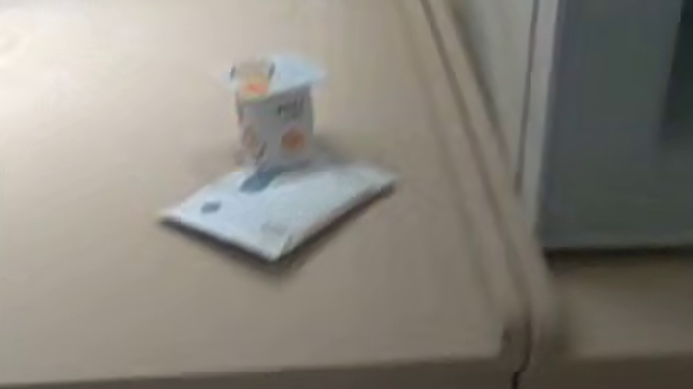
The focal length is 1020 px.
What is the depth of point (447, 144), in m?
0.665
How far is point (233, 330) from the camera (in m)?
0.564
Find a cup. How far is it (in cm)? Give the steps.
Position in the image: (270, 80)
Endpoints: (272, 56), (291, 167)
Size in pixels = √((291 − 272)² + (167 − 56)²) = 113 px
Physical size ≈ 7.5 cm
Distance = focal length × physical size / size in pixels = 1020 × 7.5 / 113 = 67.7 cm
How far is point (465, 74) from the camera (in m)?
0.728
